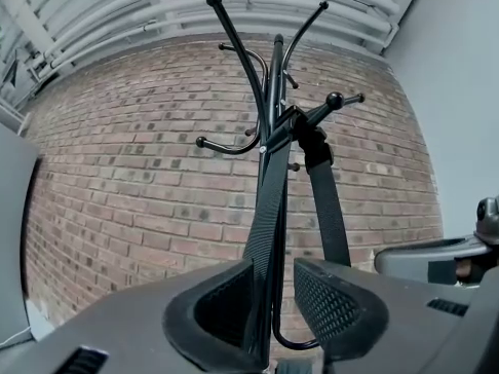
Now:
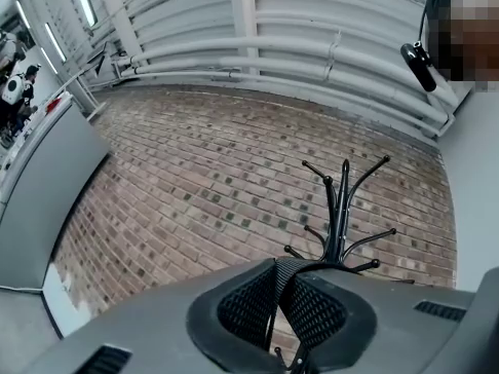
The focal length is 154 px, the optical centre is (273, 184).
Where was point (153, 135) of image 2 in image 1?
[75, 117]
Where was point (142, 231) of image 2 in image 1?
[79, 217]
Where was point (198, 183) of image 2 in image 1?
[120, 141]
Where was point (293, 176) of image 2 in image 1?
[222, 100]
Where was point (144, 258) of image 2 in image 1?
[87, 244]
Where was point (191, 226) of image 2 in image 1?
[120, 189]
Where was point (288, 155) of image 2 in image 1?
[214, 83]
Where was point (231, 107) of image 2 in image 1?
[149, 59]
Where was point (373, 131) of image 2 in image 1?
[311, 48]
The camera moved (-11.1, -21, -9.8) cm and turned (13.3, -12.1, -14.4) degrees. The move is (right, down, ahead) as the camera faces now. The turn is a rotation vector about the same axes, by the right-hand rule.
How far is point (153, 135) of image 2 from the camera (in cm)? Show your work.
Same point in image 1: (75, 117)
Lens distortion: too large to triangulate
Depth by eye ≈ 104.8 cm
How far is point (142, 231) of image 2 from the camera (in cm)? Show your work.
Same point in image 1: (79, 217)
Lens distortion: too large to triangulate
Depth by eye ≈ 68.0 cm
